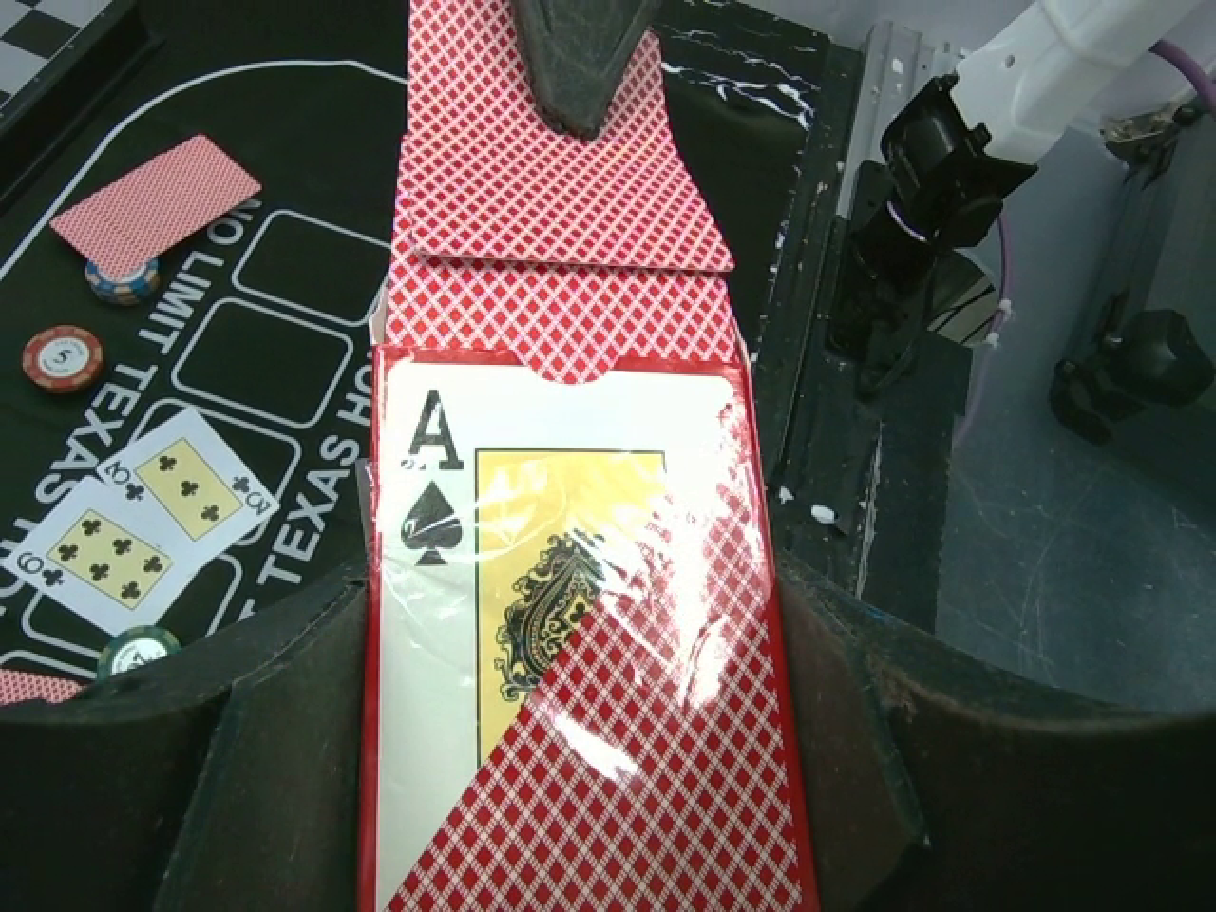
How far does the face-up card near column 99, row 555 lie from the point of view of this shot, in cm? The face-up card near column 99, row 555 sits about 41 cm away.
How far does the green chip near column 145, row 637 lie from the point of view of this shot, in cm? The green chip near column 145, row 637 sits about 38 cm away.
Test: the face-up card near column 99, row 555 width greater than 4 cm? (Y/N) Y
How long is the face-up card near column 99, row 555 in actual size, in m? Best guess, 0.09 m.
